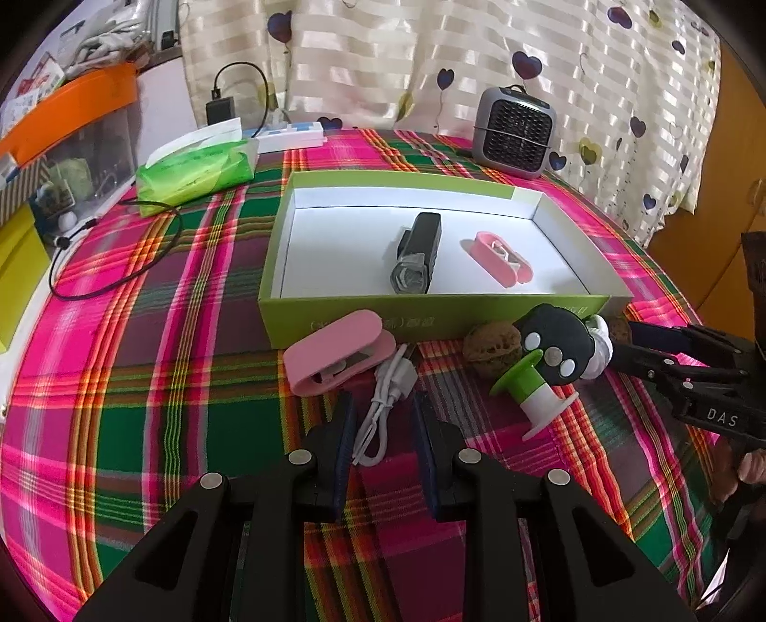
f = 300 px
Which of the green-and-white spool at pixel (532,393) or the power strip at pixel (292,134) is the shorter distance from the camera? green-and-white spool
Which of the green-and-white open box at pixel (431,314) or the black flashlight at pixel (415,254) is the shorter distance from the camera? green-and-white open box
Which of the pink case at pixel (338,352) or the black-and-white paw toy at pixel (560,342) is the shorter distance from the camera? pink case
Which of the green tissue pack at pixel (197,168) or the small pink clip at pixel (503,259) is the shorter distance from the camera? small pink clip
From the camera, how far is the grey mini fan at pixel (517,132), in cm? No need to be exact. 32
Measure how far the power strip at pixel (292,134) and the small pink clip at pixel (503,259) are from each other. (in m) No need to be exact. 0.34
